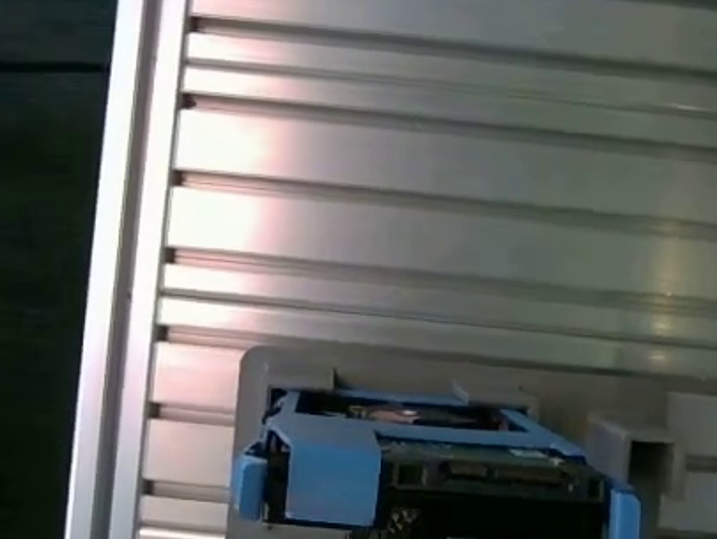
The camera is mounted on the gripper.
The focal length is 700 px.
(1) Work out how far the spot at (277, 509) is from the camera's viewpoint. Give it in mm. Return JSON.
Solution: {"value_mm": 199}
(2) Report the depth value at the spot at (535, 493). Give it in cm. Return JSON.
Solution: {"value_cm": 20.5}
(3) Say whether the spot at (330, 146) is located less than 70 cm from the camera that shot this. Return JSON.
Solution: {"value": true}
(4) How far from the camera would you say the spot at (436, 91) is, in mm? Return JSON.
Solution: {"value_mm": 362}
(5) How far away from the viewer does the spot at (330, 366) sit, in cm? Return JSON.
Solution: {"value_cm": 35.1}
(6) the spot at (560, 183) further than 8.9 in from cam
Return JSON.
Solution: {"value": true}
